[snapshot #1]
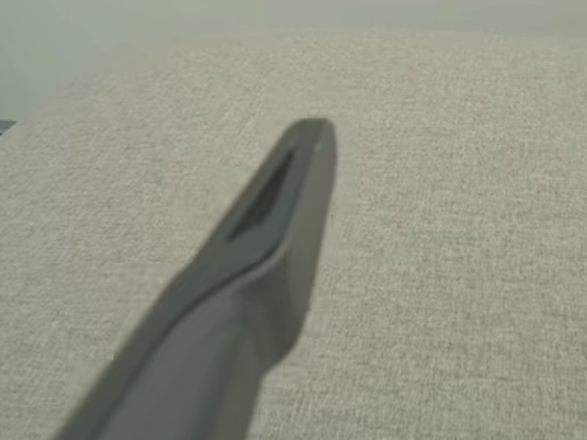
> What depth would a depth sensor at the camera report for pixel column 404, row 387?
about 25.4 centimetres
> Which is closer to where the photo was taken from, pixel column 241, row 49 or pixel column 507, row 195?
pixel column 507, row 195
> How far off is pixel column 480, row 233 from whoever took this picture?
about 30.1 centimetres
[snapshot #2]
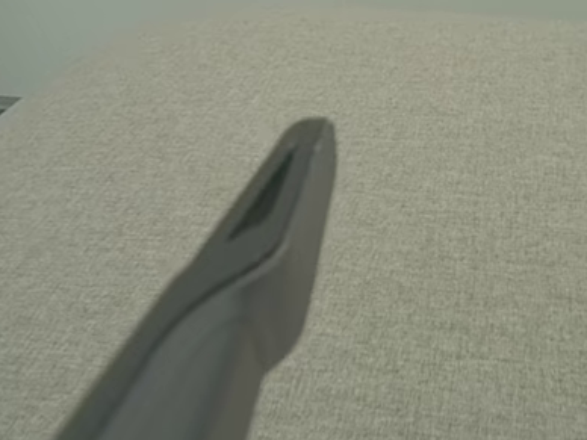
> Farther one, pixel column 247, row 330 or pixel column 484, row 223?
pixel column 484, row 223
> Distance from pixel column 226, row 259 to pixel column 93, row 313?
about 22.1 centimetres
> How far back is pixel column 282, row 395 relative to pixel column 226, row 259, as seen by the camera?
about 16.5 centimetres
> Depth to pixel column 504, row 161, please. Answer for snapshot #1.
about 33.6 centimetres
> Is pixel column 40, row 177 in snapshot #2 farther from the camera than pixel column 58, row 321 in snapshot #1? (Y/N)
Y
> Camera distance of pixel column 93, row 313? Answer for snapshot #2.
about 29.6 centimetres
